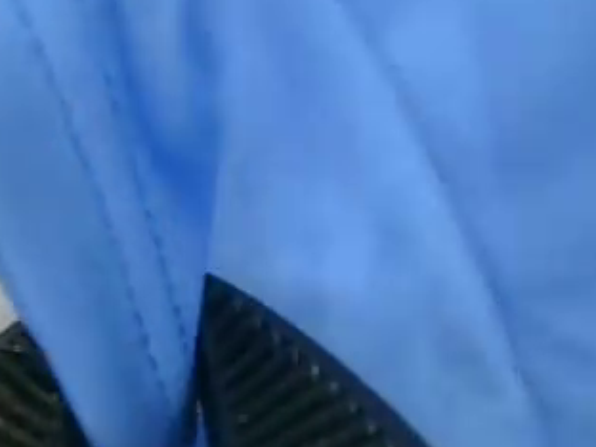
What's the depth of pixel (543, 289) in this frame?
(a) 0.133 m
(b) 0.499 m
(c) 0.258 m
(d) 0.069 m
a
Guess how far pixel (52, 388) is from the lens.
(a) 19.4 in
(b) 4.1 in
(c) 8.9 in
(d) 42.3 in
b
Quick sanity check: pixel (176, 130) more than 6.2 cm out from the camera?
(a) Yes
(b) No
a
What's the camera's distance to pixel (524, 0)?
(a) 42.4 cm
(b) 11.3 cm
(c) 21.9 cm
b
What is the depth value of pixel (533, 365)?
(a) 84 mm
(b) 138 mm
b
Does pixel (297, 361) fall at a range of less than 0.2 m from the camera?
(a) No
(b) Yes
b
